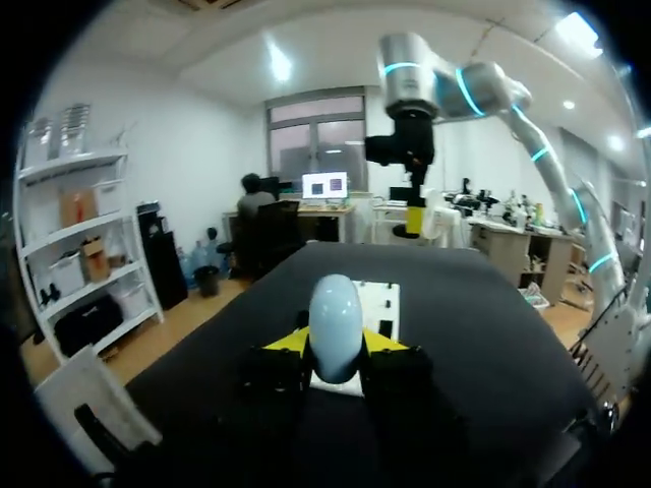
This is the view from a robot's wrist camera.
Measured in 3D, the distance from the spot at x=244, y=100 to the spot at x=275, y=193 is 1.66 m.
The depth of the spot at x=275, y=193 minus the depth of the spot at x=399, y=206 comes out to 0.47 m.
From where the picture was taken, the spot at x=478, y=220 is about 1.47 m away.
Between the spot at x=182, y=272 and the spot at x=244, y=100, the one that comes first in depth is the spot at x=182, y=272.
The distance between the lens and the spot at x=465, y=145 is 2.18 m.
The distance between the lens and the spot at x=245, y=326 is 0.33 m.
